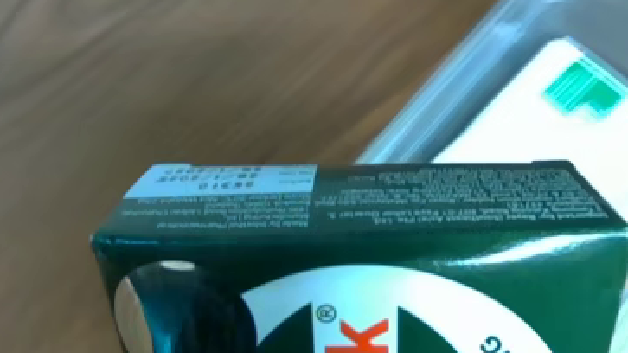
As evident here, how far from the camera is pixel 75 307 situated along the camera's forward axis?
33.9 centimetres

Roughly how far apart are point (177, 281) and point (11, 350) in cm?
32.9

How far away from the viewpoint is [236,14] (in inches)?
15.51

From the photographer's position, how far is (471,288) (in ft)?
0.207

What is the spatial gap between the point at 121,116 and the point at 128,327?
0.333m

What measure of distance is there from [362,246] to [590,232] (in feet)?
0.085

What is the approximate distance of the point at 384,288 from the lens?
0.209 feet

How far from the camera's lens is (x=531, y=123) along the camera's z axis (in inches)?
11.01

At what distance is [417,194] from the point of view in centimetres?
7.1

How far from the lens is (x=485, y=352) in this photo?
6.5 centimetres

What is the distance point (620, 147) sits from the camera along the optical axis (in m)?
0.290

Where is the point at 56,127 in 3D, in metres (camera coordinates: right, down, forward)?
(-0.169, -0.032, 0.383)

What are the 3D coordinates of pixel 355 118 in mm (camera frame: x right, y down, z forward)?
(27, -36, 355)

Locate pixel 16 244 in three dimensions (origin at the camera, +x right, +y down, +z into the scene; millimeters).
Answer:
(-184, 43, 358)

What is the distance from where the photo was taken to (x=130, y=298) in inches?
2.59

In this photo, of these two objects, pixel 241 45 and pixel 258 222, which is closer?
pixel 258 222

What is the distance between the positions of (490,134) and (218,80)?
7.28 inches

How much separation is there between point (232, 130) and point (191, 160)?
32 millimetres

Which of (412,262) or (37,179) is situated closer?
(412,262)

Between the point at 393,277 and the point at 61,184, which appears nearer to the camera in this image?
the point at 393,277

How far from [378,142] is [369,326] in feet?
0.940
